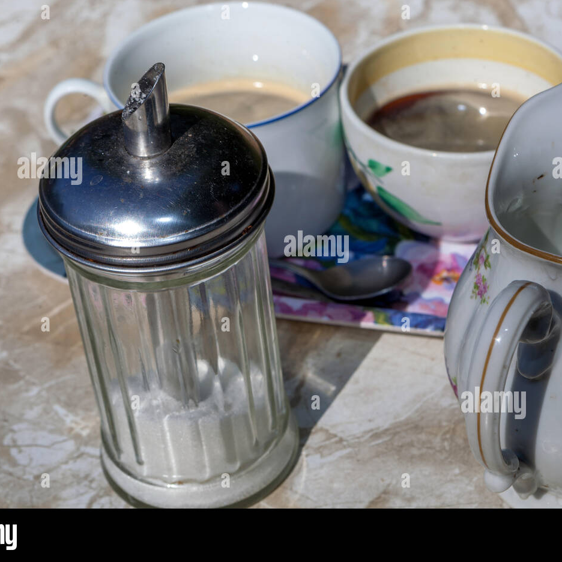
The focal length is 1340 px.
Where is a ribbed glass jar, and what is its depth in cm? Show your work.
Pixel: (187, 377)
Endpoints: (166, 275), (215, 504)
Apparent size = √((215 - 166)² + (504 - 275)²) = 234 px
Actual size ≈ 7.9 cm
Distance = focal length × actual size / apparent size = 1340 × 7.9 / 234 = 45.2 cm
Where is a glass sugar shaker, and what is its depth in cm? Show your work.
Pixel: (175, 301)
Endpoints: (137, 83), (209, 504)
Apparent size = √((209 - 137)² + (504 - 83)²) = 427 px
Actual size ≈ 13.9 cm
Distance = focal length × actual size / apparent size = 1340 × 13.9 / 427 = 43.6 cm
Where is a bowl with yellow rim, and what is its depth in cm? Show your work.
Pixel: (419, 71)
Endpoints: (384, 209), (492, 29)
Apparent size = √((492 - 384)² + (209 - 29)²) = 210 px
Actual size ≈ 8.3 cm
Distance = focal length × actual size / apparent size = 1340 × 8.3 / 210 = 53.0 cm
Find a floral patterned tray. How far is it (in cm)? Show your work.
Pixel: (383, 241)
Endpoints: (274, 275), (462, 269)
Apparent size = √((462 - 274)² + (275 - 269)²) = 188 px
Actual size ≈ 7.4 cm
Distance = focal length × actual size / apparent size = 1340 × 7.4 / 188 = 52.7 cm
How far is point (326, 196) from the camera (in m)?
0.528
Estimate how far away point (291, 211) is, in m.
0.517
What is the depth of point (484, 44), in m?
0.545
